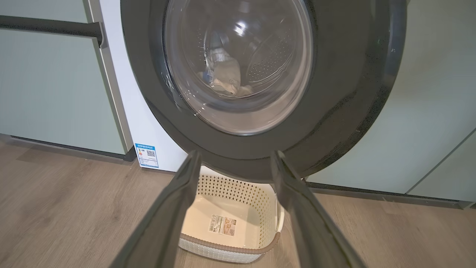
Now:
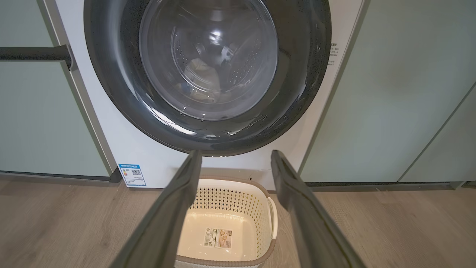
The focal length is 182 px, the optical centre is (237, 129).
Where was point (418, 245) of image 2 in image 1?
[418, 258]
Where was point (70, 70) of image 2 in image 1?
[100, 47]
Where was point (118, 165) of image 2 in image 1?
[134, 144]
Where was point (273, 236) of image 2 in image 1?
[278, 230]
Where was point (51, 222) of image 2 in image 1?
[66, 191]
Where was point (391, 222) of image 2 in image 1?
[394, 232]
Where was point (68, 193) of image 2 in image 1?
[83, 166]
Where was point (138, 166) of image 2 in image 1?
[153, 147]
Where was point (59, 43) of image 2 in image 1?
[93, 20]
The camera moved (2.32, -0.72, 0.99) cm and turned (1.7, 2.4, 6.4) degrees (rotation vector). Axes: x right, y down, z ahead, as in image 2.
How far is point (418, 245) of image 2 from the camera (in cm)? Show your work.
Same point in image 1: (418, 258)
Lens distortion: too large to triangulate
Depth by eye ≈ 54.8 cm
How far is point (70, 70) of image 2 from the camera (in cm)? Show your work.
Same point in image 1: (100, 47)
Lens distortion: too large to triangulate
Depth by eye ≈ 39.1 cm
